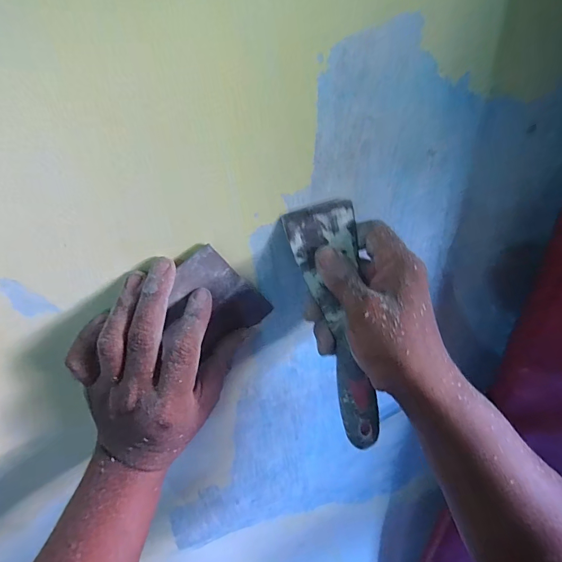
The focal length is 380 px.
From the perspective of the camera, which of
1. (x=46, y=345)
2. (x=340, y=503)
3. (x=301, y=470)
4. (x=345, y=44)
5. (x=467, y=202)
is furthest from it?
(x=340, y=503)

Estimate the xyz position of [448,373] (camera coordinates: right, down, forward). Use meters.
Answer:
(0.117, 0.065, 0.262)

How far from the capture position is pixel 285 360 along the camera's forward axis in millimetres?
401

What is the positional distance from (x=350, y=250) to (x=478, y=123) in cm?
16.2

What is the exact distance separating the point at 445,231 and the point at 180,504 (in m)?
0.452

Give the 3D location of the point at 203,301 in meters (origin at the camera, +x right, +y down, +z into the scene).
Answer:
(-0.061, 0.016, 0.296)

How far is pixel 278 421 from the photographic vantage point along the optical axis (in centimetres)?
45.9

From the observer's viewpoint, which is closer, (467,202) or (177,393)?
(177,393)

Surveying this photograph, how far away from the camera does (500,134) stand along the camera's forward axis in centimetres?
35.0

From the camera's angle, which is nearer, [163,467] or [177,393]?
[177,393]

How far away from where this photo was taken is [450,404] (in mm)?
260

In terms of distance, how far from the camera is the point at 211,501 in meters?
0.504

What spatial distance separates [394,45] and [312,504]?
64.4 centimetres

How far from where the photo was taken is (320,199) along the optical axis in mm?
307

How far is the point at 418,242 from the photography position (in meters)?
0.377

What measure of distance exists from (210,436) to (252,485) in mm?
157

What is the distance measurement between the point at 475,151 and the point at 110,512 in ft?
1.428

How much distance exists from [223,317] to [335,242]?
11.7 centimetres

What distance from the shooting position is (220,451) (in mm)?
443

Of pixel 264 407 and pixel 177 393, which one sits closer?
pixel 177 393

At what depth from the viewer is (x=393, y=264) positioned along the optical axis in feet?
0.917

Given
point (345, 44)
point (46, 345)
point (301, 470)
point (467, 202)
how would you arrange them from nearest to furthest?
point (345, 44)
point (46, 345)
point (467, 202)
point (301, 470)

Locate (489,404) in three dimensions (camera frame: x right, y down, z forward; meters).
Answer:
(0.152, 0.090, 0.275)
